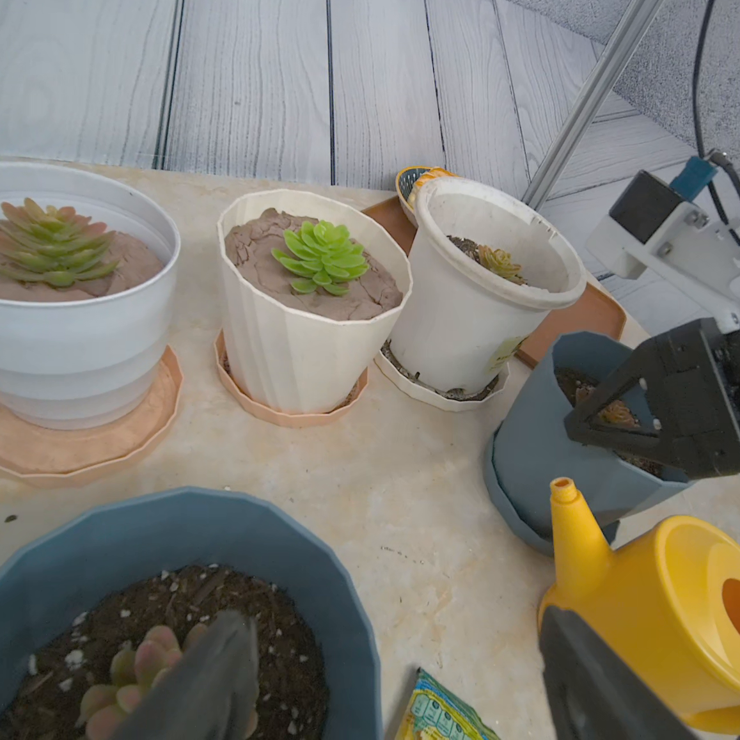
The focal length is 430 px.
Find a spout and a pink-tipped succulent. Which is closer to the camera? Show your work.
Spout: pixel (582, 549), depth ≈ 27.4 cm
Pink-tipped succulent: pixel (138, 666), depth ≈ 16.6 cm
Compare the depths: 16.6 < 27.4
Closer to the camera: pink-tipped succulent
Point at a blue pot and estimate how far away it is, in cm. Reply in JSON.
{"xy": [531, 450], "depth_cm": 32.5}
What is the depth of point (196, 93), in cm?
48.6
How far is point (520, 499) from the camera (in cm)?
34.8
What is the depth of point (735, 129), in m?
0.613
